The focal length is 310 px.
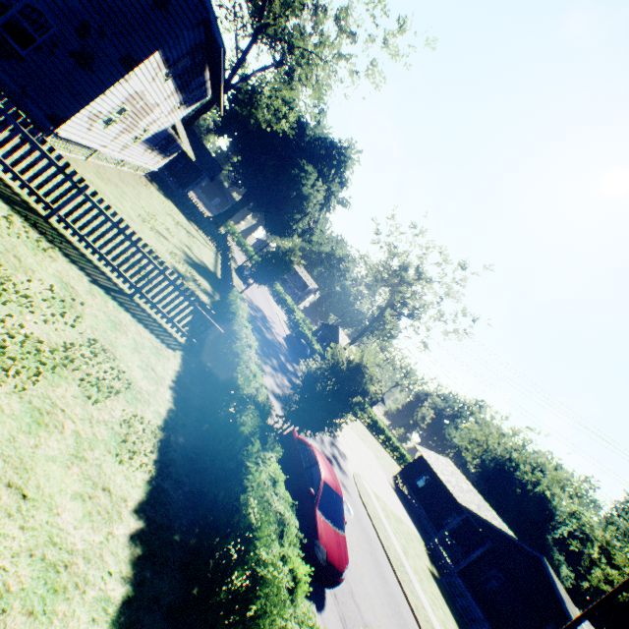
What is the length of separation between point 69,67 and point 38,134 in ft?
15.8

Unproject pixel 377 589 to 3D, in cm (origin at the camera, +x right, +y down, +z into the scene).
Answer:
(243, 1055, 1208)

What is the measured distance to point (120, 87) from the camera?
40.1 feet

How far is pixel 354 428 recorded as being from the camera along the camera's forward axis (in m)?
37.3

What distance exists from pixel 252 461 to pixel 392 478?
35.9 metres

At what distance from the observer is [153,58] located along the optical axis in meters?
12.0

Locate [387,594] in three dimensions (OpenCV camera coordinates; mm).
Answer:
(2932, 11197, 12594)

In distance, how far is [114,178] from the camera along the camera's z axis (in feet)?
62.6

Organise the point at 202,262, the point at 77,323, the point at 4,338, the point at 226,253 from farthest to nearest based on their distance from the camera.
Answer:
the point at 226,253, the point at 202,262, the point at 77,323, the point at 4,338

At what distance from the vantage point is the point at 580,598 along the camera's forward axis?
1955 inches

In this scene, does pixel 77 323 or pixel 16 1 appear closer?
pixel 77 323

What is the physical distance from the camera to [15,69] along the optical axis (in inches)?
432

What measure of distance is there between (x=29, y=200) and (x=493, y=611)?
124 ft

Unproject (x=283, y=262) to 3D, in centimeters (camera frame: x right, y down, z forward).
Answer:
(-277, -462, 2816)

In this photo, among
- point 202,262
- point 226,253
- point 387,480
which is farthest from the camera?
point 226,253

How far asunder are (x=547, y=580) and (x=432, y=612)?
10.8 m

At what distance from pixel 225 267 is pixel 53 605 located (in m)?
27.5

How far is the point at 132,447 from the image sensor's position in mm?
6340

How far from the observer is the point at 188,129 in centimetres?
3269

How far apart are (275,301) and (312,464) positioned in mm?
51687

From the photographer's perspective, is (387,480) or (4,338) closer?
(4,338)

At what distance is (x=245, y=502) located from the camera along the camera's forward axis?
18.9 feet

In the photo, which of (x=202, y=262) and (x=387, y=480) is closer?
(x=202, y=262)
